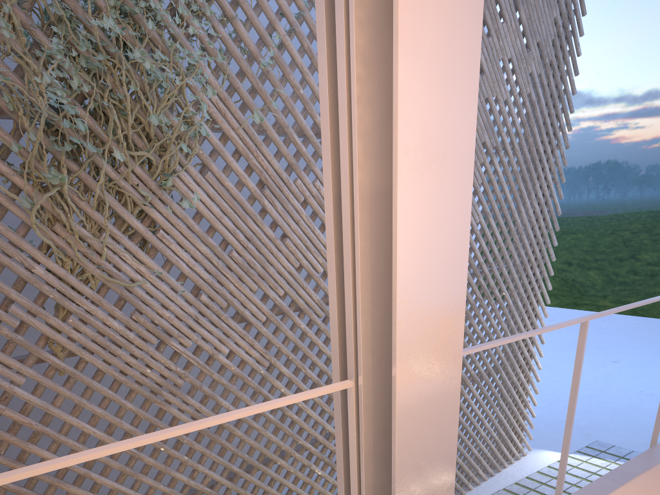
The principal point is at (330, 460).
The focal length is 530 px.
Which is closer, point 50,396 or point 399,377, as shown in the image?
point 399,377

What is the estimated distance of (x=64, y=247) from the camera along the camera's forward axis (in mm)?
1831

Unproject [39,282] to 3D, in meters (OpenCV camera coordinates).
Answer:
(-0.99, -0.61, 1.81)

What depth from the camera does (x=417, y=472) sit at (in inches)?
35.1

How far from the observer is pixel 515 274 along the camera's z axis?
3.92 metres

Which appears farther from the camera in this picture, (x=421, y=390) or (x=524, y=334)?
(x=524, y=334)

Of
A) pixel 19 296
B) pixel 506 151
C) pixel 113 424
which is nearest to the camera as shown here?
pixel 19 296

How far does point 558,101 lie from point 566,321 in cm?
343

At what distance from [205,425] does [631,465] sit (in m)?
1.40

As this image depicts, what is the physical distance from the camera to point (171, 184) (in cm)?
200

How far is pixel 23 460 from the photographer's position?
1985 millimetres

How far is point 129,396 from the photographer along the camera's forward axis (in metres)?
2.20

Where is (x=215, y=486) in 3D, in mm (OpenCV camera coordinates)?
(-571, 131, 2645)

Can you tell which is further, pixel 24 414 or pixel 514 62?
pixel 514 62

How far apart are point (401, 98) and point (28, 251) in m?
1.58

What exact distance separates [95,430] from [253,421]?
0.77 metres

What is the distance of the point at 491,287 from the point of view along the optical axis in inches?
149

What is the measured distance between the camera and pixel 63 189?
5.74 ft

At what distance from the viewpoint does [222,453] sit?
8.56 feet

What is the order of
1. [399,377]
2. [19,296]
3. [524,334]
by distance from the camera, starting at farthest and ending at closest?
[19,296]
[524,334]
[399,377]

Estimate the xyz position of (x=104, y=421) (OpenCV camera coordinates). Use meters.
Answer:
(-1.49, -0.26, 3.51)

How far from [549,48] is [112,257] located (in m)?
3.31

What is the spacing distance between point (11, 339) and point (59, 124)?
0.71m
